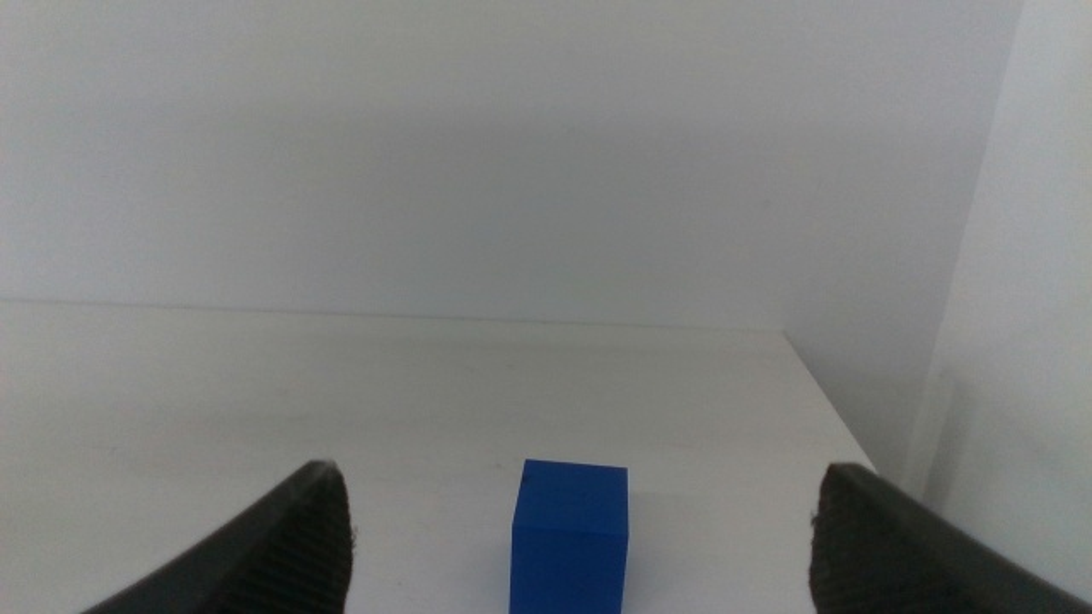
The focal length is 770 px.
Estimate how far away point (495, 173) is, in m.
0.618
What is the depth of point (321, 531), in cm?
10.4
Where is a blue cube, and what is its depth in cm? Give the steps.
Location: (572, 532)
Endpoints: (513, 535), (627, 543)
Apparent span = sqrt((627 - 513)**2 + (543 - 535)**2) = 114 px
Real span ~ 4.8 cm
Depth = focal length * real span / apparent span = 770 * 4.8 / 114 = 32.4 cm
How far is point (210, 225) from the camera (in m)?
0.638
